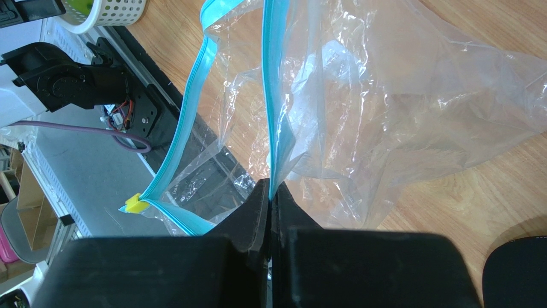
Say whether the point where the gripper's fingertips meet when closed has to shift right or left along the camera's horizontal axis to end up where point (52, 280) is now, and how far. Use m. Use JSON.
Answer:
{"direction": "left", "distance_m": 0.025}

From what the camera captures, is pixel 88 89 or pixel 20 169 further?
pixel 20 169

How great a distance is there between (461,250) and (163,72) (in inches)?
17.92

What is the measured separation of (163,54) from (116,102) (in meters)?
0.124

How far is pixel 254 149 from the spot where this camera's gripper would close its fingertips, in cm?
22.4

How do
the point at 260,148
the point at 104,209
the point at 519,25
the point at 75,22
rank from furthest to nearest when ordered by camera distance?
the point at 104,209 → the point at 75,22 → the point at 260,148 → the point at 519,25

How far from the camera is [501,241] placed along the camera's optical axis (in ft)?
0.805

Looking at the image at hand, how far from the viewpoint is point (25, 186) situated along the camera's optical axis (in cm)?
102.8

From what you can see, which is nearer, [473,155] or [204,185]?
[473,155]

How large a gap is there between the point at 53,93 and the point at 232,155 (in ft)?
0.848

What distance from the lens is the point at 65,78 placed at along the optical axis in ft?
1.224

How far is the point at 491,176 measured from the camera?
0.787 ft

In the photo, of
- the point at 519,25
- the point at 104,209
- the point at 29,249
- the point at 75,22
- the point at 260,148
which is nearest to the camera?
the point at 519,25

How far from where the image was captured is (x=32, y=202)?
109.0 cm

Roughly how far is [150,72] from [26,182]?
3.019 feet

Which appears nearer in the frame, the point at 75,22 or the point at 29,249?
the point at 75,22

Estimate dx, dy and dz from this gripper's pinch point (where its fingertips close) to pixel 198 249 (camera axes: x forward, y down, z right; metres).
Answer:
(-0.116, -0.005, -0.008)

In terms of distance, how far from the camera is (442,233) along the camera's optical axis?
10.62 inches

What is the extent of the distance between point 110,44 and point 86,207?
40.8cm

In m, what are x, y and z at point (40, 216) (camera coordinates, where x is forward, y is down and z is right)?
(0.992, 0.230, -0.835)

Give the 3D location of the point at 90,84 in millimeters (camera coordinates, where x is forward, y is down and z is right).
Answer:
(409, -103, -269)

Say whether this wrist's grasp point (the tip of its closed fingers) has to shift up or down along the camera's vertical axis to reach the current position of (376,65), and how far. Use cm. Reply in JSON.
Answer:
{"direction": "up", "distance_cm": 10.1}

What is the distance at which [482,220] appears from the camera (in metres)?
0.250

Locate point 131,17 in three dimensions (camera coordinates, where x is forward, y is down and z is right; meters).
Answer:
(0.420, -0.209, -0.212)

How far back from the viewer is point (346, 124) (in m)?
0.279

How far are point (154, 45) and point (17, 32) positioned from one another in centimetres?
40.5

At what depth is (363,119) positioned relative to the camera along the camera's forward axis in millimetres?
273
